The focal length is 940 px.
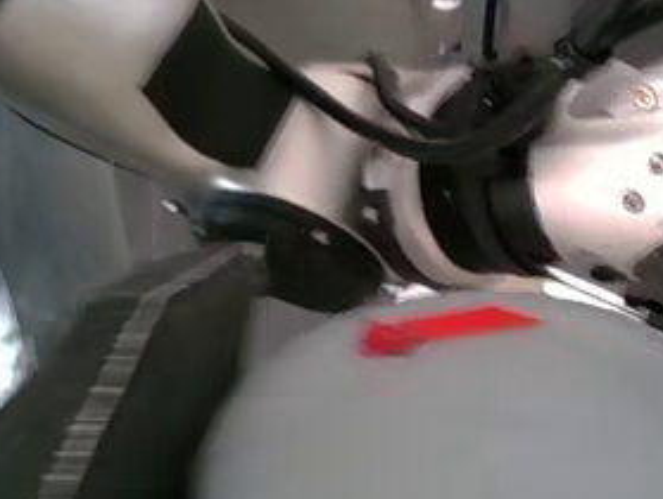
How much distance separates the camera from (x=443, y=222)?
0.28 meters

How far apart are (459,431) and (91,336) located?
0.03 meters

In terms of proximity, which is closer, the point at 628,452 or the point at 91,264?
the point at 628,452

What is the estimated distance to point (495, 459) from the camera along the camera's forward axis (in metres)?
0.08

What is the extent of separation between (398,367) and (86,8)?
7.79 inches

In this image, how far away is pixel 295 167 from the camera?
28.8cm

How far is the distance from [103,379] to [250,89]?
0.22 metres

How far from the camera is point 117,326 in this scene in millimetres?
78

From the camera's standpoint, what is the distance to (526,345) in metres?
0.09

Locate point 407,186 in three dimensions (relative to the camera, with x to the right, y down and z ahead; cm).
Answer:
(2.3, -1.9, 28.0)

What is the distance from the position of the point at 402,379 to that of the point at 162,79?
0.661ft

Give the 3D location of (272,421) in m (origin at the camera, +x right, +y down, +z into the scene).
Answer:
(-0.005, 0.014, 0.082)

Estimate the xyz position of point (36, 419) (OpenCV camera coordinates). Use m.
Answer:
(-0.020, 0.012, 0.069)

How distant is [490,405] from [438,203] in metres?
0.20

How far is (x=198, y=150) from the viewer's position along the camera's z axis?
280 mm

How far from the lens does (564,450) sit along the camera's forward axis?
0.252 ft

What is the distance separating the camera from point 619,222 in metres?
0.24

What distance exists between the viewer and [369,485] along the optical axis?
0.246ft

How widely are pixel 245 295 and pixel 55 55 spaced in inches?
7.21
